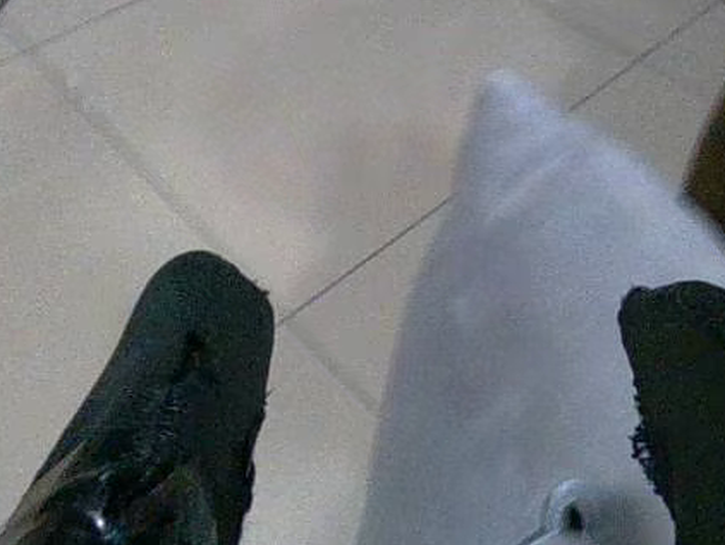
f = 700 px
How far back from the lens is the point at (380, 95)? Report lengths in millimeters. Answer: I'd estimate 803 millimeters.
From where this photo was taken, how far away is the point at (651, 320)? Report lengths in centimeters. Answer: About 9.3 centimeters from the camera.
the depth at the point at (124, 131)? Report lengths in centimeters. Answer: The point at (124, 131) sits about 79.8 centimeters away.
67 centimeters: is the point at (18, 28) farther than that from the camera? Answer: yes
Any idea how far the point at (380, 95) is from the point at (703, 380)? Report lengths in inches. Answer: The distance is about 29.8 inches.
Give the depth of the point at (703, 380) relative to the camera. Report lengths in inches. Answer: It's about 3.1 inches away.
